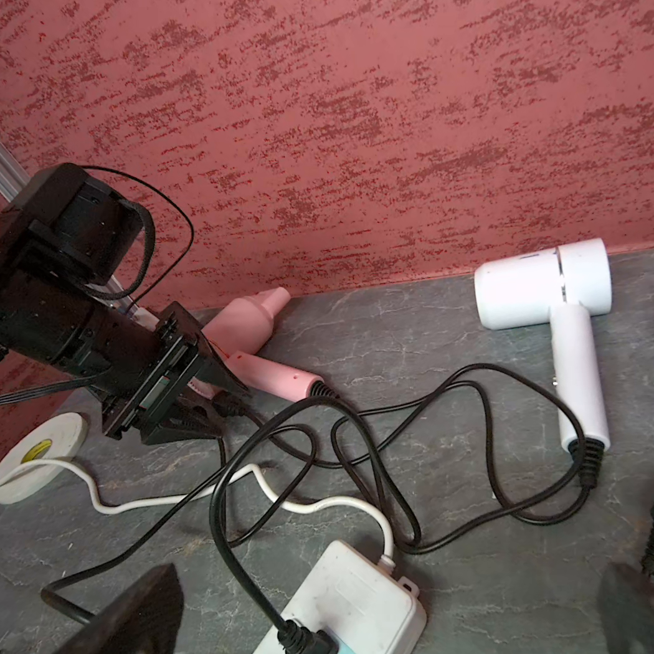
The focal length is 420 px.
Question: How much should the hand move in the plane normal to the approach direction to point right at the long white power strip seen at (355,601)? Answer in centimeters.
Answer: Move the gripper 2.4 cm to the left and 16.5 cm down.

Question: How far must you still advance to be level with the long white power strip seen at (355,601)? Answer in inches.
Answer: Roughly 4.4 in.

